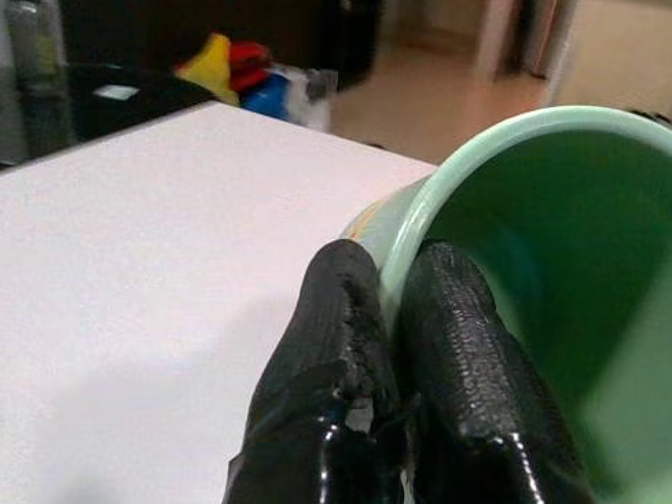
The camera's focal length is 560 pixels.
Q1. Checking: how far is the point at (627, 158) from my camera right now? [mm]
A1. approximately 101mm

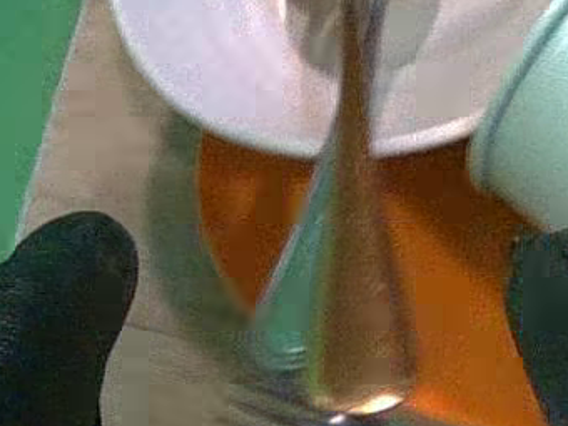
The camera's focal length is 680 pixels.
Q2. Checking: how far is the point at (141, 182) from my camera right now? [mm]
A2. approximately 260mm

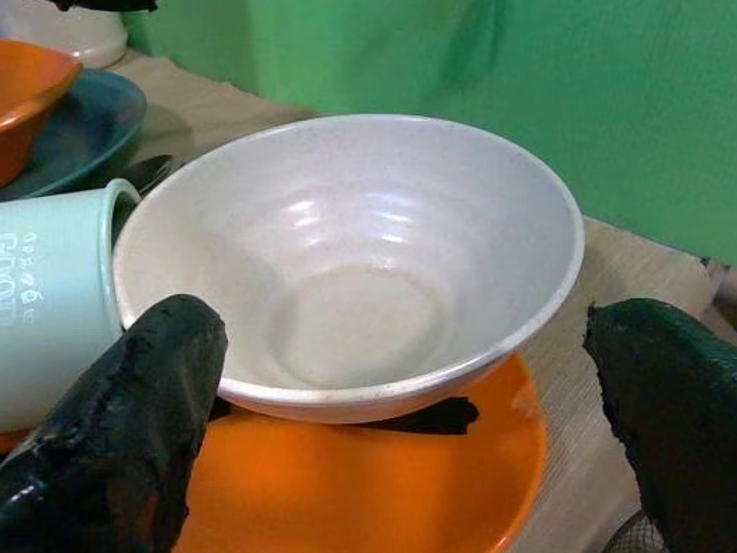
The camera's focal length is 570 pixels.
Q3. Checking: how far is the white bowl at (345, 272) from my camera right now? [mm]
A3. approximately 235mm

